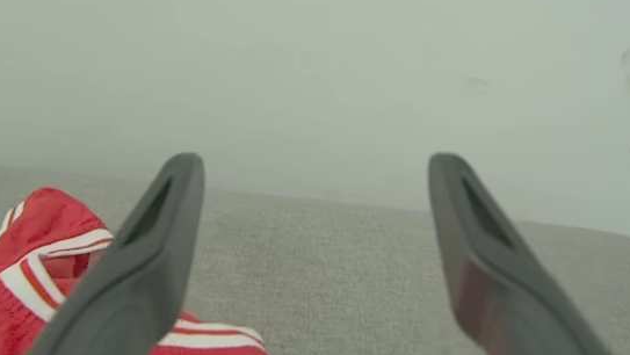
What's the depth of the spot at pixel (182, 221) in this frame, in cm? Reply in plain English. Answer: The camera sees the spot at pixel (182, 221) at a depth of 9.4 centimetres.
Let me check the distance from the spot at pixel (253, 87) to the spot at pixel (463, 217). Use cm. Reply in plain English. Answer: The spot at pixel (463, 217) lies at a distance from the spot at pixel (253, 87) of about 56.1 centimetres.
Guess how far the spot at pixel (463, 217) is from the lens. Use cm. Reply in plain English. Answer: The spot at pixel (463, 217) appears at a camera distance of 8.8 centimetres.
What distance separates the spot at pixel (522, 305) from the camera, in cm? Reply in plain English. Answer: From the lens, the spot at pixel (522, 305) is about 7.5 centimetres away.
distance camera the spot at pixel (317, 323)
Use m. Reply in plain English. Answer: Along the camera's viewing axis, the spot at pixel (317, 323) is 0.331 metres out.
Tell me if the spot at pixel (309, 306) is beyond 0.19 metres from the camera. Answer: yes
